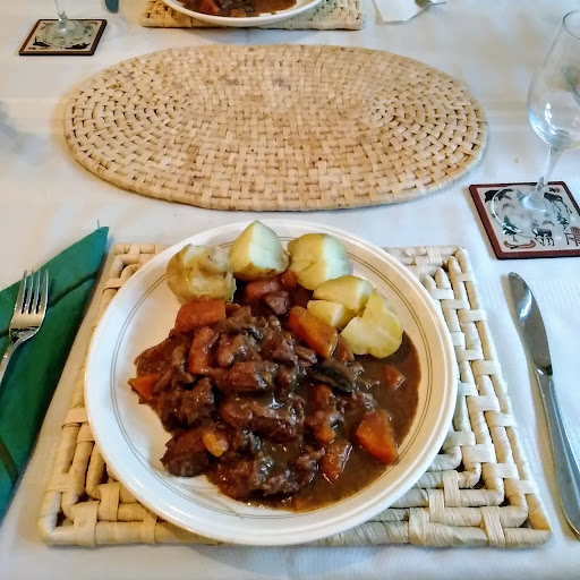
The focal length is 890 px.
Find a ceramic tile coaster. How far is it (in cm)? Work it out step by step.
Pixel: (61, 45)
Edges: (22, 45), (102, 33)
Size in pixels = sqrt((102 - 22)^2 + (45 - 33)^2) = 81 px
Physical size ≈ 10.0 cm
Distance = focal length * physical size / size in pixels = 890 * 10.0 / 81 = 109.9 cm
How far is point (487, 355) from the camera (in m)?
0.72
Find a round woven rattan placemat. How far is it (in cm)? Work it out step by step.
Pixel: (275, 127)
Edges: (65, 120), (486, 130)
Size in pixels = sqrt((486 - 65)^2 + (130 - 120)^2) = 421 px
Physical size ≈ 44.9 cm
Distance = focal length * physical size / size in pixels = 890 * 44.9 / 421 = 94.9 cm
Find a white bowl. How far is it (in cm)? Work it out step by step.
Pixel: (197, 495)
Edges: (88, 414), (455, 386)
Size in pixels = sqrt((455 - 88)^2 + (414 - 386)^2) = 368 px
Physical size ≈ 26.7 cm
Distance = focal length * physical size / size in pixels = 890 * 26.7 / 368 = 64.6 cm
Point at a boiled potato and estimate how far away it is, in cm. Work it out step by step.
Pixel: (201, 273)
Edges: (167, 271), (232, 276)
Size in pixels = sqrt((232 - 167)^2 + (276 - 271)^2) = 65 px
Physical size ≈ 5.2 cm
Distance = focal length * physical size / size in pixels = 890 * 5.2 / 65 = 71.2 cm
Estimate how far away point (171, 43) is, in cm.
110.3
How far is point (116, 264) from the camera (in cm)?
77.8
